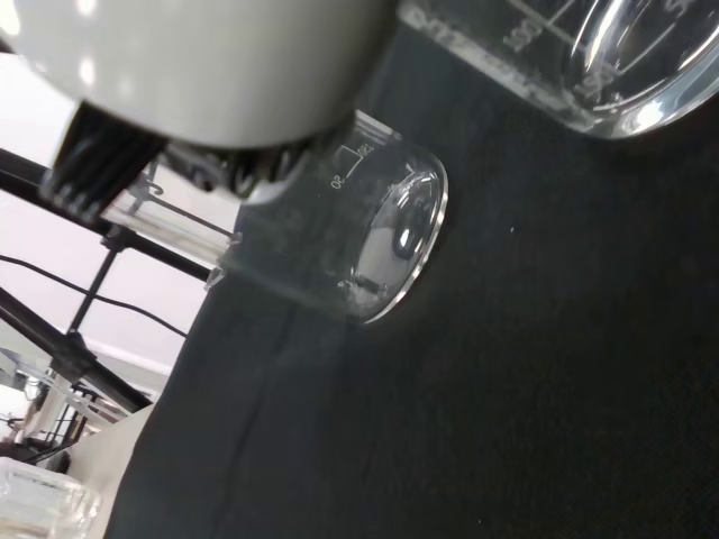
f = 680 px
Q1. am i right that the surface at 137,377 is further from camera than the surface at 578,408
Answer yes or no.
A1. Yes

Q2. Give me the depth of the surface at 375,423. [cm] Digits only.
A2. 18.6

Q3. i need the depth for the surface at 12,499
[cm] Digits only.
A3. 56.9

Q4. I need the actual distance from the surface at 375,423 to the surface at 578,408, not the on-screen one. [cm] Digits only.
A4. 7.5

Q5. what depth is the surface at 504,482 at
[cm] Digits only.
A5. 13.1

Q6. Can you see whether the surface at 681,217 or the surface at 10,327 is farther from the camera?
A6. surface at 10,327

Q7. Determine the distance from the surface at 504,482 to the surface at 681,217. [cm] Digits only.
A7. 5.8

